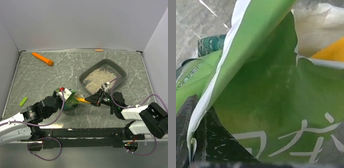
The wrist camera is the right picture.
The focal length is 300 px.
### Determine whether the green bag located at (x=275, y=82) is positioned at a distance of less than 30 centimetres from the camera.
yes

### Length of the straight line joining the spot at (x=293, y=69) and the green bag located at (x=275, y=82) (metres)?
approx. 0.012 metres

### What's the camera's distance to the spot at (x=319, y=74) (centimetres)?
approx. 16.7 centimetres

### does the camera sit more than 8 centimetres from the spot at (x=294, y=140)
yes

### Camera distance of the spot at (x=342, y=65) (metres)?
approx. 0.169 metres

